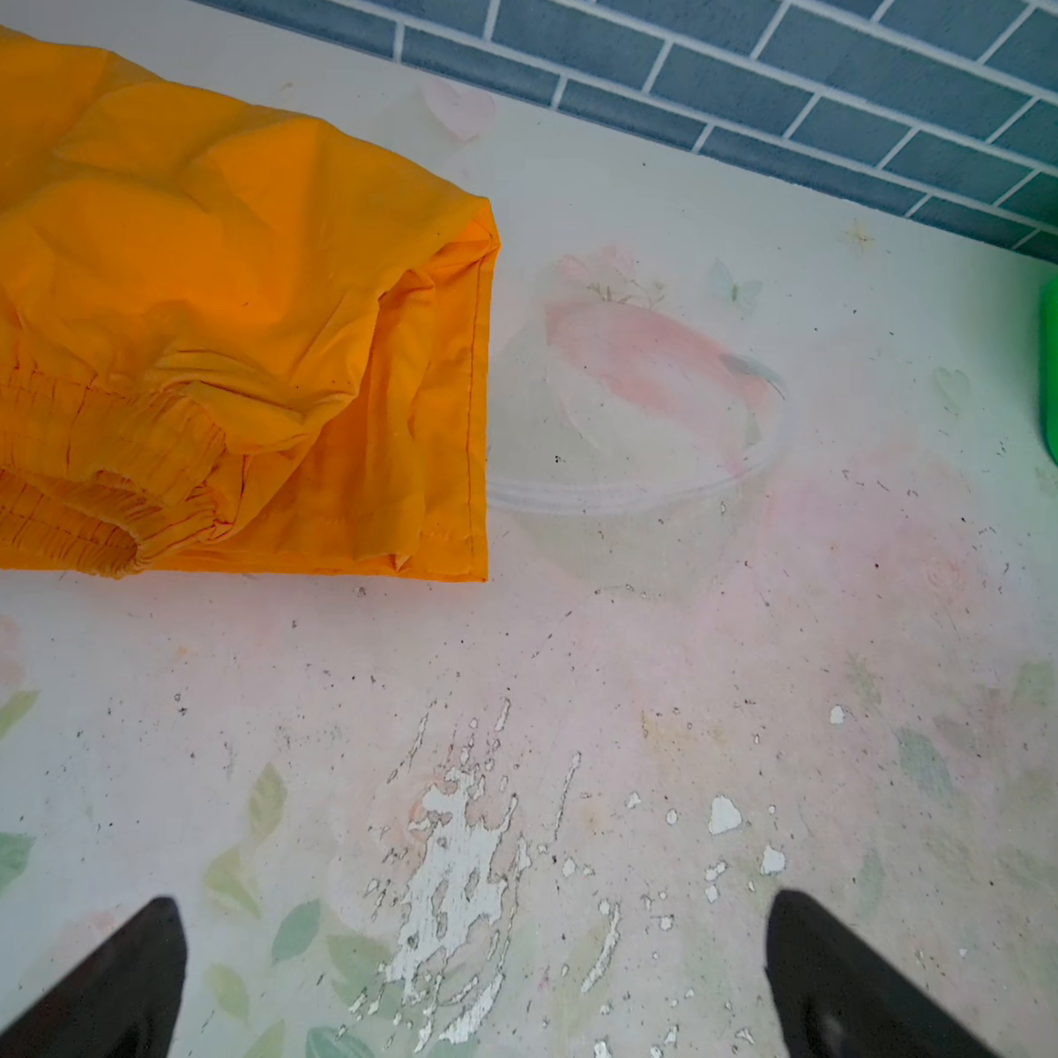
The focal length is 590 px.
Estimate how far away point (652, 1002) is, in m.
0.296
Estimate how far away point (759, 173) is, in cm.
47.9
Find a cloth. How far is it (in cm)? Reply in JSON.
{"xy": [122, 343], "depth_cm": 27.6}
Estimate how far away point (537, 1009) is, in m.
0.281
